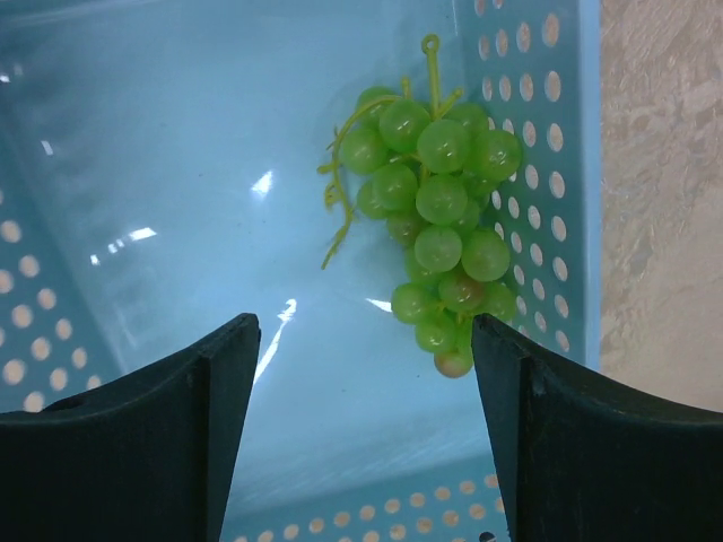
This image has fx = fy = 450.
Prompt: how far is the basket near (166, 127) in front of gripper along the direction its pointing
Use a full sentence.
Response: Only counting the approach direction, the basket near (166, 127) is forward of the fingertip plane by 3 in.

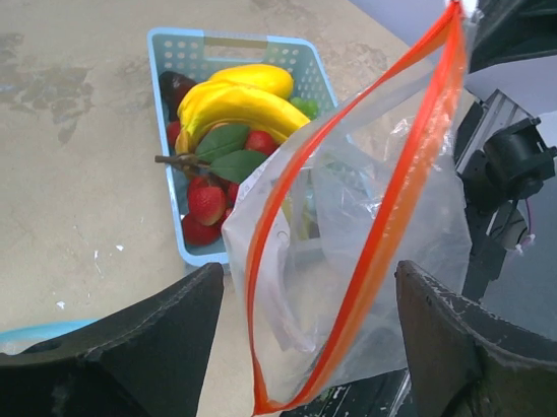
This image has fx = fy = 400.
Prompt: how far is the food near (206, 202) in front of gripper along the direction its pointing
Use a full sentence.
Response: Only counting the approach direction, the food near (206, 202) is forward of the fingertip plane by 7 in.

